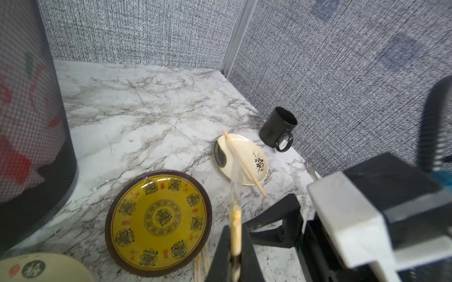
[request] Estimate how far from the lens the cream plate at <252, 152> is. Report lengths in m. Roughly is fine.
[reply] 0.43
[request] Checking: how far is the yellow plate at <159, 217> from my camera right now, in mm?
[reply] 245
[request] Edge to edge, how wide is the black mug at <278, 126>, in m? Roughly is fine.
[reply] 0.09
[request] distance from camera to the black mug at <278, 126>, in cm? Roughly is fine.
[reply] 45
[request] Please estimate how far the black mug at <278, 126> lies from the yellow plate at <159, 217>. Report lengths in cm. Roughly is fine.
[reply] 35
